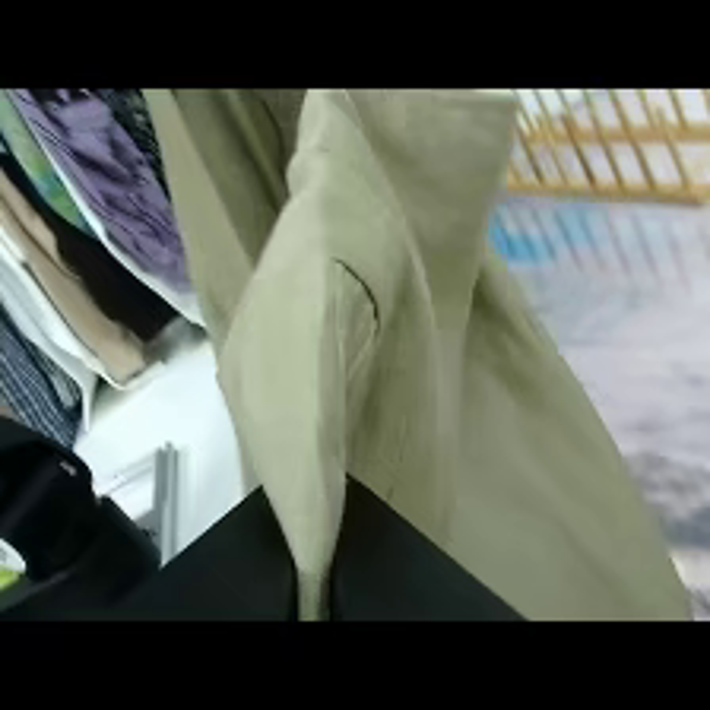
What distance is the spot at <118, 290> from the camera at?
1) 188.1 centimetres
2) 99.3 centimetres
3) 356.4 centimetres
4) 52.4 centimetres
2) 99.3 centimetres
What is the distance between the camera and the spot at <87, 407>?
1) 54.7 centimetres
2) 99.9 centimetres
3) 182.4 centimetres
2) 99.9 centimetres
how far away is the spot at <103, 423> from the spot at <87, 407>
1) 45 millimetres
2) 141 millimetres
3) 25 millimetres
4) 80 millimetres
1) 45 millimetres
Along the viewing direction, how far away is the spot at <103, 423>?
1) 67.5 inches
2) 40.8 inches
2) 40.8 inches
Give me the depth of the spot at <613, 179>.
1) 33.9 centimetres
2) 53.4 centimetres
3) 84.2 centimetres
3) 84.2 centimetres
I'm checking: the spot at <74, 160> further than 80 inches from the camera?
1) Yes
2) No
2) No
